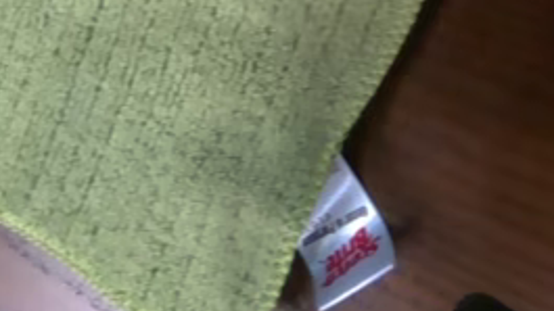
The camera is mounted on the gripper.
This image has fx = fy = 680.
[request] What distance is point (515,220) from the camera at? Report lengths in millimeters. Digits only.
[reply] 157
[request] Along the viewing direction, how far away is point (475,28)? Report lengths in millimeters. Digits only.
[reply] 154
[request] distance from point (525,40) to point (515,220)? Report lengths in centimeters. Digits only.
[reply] 3.9
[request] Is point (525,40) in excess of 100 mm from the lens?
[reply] Yes
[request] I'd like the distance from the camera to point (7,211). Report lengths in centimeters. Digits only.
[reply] 18.4
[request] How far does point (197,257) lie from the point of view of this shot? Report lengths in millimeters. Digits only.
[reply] 161
